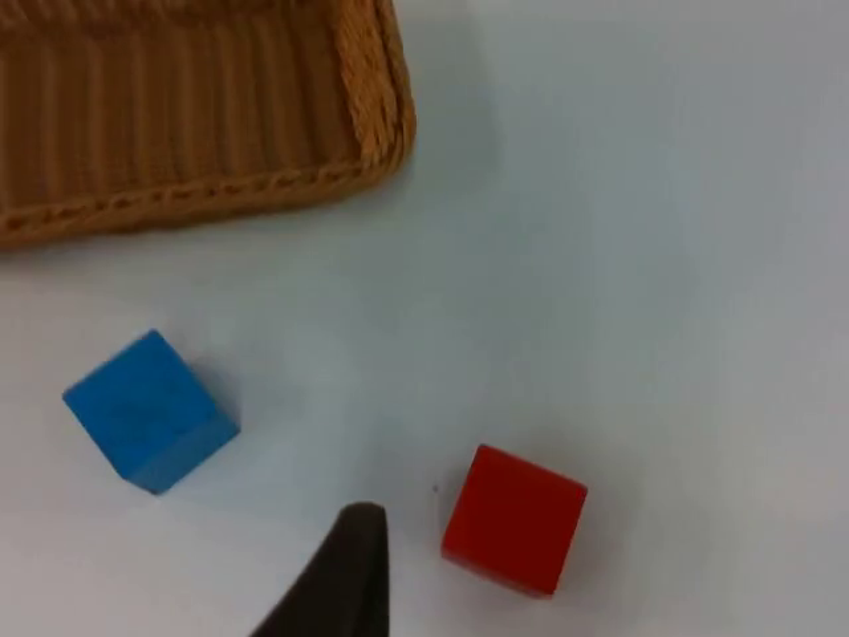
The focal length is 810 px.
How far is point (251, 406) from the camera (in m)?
0.40
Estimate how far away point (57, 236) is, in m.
0.38
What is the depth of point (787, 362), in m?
0.40
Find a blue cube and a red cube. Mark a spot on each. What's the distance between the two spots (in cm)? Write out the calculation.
Blue cube: pixel (150, 410), depth ~ 34.8 cm
Red cube: pixel (516, 519), depth ~ 32.3 cm
Gap in the image plane ~ 16.0 cm
Depth gap = 34.8 - 32.3 = 2.5 cm
Distance = sqrt(gap in the image plane**2 + depth gap**2) = sqrt(16.0**2 + 2.5**2) = 16.2 cm
